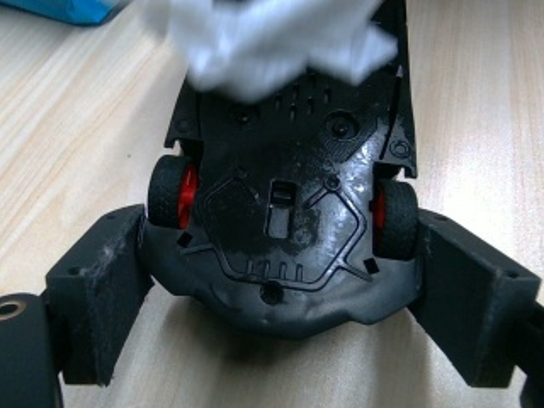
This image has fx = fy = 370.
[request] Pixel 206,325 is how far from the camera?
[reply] It's 10.7 cm away.
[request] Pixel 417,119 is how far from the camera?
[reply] It's 14.2 cm away.
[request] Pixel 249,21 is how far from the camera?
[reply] It's 8.3 cm away.
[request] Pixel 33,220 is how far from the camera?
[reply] It's 12.9 cm away.
